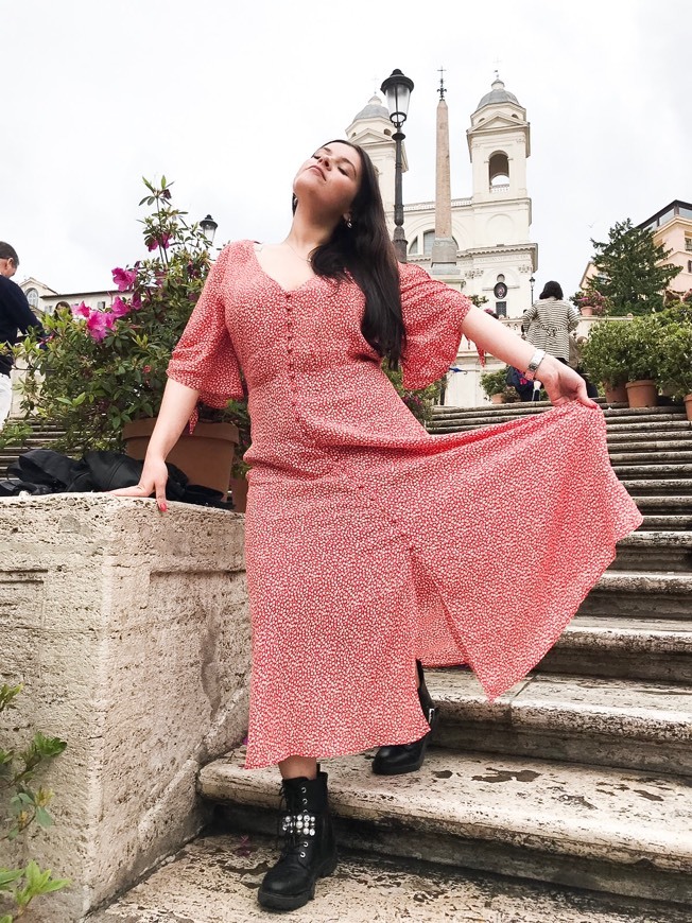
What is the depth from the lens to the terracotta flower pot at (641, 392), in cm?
684.8
